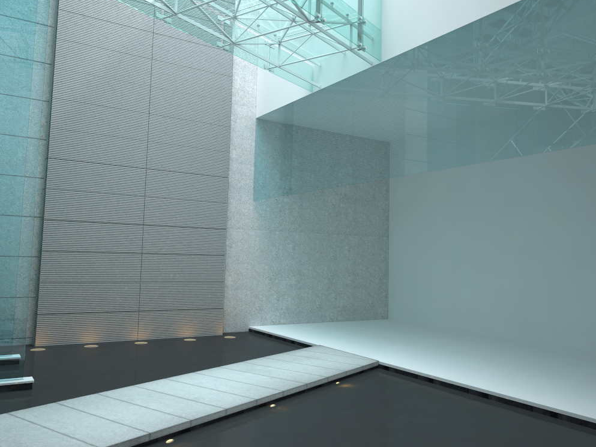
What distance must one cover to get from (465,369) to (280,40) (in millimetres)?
3336

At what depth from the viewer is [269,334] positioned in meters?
6.21

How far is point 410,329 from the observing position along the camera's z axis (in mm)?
6732

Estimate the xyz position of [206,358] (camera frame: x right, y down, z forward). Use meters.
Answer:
(-0.83, 1.22, 4.84)

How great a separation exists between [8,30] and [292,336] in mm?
3954

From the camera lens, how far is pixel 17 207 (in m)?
3.64

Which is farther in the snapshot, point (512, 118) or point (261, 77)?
point (261, 77)

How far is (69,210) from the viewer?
542cm

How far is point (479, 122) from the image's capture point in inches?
151

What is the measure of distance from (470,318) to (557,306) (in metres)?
1.16

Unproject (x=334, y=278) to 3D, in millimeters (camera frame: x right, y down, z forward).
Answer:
(507, 755, 7393)

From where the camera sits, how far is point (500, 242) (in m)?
6.31

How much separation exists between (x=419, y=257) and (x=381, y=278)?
0.71 metres

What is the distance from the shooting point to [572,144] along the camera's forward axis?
3.23 metres

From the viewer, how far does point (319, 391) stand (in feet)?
12.3

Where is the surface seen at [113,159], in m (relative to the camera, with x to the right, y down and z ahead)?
(-1.97, -0.68, 5.67)

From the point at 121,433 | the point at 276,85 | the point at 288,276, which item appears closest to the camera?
the point at 121,433

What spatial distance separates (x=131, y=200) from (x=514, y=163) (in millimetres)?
4379

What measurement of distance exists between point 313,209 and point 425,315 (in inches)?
82.5

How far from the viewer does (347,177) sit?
513cm

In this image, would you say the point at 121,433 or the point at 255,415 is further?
the point at 255,415

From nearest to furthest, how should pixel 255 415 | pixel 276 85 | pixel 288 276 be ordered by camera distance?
pixel 255 415 < pixel 276 85 < pixel 288 276

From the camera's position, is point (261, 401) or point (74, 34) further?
point (74, 34)
